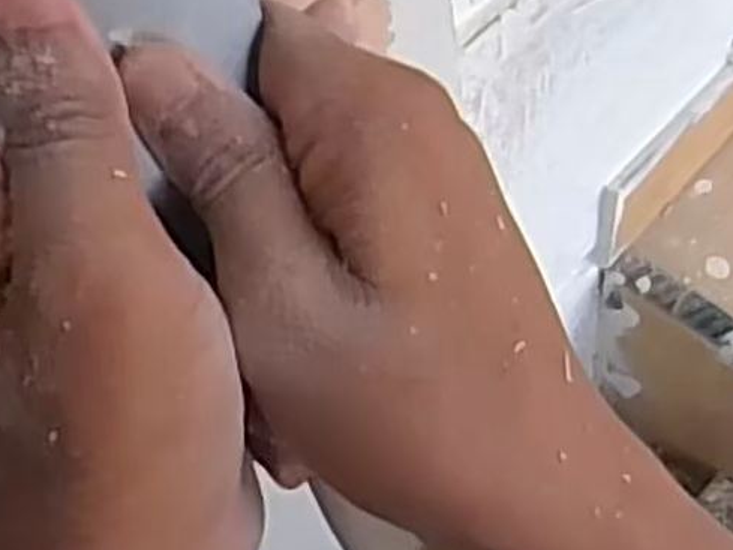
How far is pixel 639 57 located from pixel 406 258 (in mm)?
474

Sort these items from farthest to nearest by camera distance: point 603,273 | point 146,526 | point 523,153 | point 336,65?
point 603,273
point 523,153
point 336,65
point 146,526

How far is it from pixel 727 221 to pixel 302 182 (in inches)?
25.78

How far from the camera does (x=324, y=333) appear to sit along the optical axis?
7.59 inches

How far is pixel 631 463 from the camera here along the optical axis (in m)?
0.213

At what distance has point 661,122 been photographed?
716 millimetres

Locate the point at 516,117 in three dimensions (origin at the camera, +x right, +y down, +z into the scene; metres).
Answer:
(0.077, -0.081, 0.559)

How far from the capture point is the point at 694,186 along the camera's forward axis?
814mm

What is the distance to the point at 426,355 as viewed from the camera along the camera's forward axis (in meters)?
0.196

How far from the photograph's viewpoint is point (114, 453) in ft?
0.603

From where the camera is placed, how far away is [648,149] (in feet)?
2.360

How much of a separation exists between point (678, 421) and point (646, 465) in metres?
0.721

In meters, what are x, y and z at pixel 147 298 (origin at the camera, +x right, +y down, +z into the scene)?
(-0.034, 0.004, 0.184)

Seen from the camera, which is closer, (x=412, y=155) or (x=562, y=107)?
(x=412, y=155)

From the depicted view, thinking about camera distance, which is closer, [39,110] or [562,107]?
[39,110]

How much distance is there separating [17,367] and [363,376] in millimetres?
54

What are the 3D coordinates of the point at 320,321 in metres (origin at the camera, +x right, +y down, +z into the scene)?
(-0.007, 0.008, 0.193)

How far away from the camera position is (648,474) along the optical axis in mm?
215

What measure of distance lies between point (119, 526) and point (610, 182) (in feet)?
1.897

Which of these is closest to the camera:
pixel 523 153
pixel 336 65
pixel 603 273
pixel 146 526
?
pixel 146 526

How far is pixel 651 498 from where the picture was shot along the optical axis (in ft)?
0.697

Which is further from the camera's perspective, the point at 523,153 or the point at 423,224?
the point at 523,153

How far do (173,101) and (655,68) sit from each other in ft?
1.663
